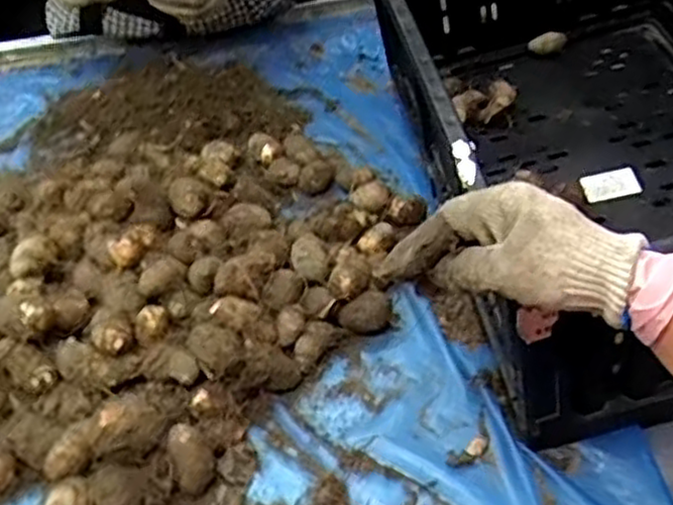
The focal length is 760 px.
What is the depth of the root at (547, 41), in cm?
102.9
